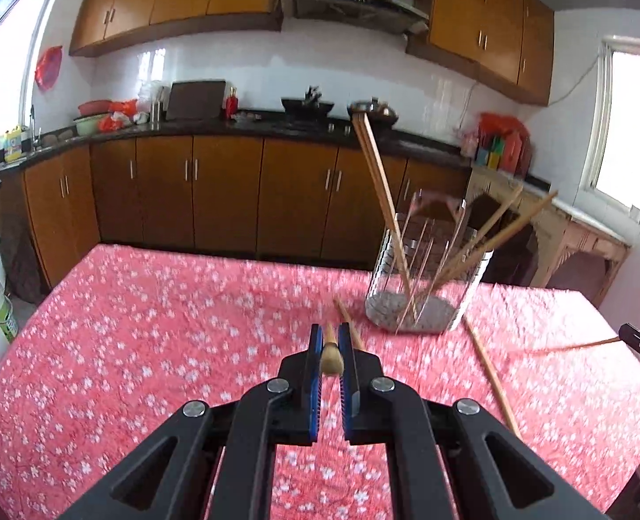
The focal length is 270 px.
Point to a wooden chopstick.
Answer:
(332, 359)

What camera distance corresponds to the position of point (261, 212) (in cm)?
143.0

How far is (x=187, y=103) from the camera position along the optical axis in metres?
1.480

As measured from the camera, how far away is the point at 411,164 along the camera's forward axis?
1.339 metres

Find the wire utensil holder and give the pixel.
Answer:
(424, 281)

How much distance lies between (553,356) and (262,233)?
141.8 centimetres

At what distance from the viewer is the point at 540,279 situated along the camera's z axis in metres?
0.794

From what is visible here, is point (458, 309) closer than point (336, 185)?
Yes

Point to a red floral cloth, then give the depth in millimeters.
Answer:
(155, 351), 247 millimeters

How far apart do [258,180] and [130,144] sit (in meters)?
0.801

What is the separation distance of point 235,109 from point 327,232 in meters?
1.041

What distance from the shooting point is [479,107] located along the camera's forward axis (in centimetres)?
163.9

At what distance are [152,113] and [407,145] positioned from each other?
1801mm

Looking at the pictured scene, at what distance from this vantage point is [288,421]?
0.065 m

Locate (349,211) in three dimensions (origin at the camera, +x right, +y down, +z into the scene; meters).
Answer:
(0.158, -0.264, 1.464)

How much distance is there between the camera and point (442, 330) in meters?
0.340

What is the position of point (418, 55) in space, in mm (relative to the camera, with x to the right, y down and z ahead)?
(667, -1436, 1423)

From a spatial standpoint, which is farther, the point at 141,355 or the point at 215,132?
the point at 215,132

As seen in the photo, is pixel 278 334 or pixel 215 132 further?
pixel 215 132

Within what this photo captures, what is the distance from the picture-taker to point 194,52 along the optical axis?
1.360 metres
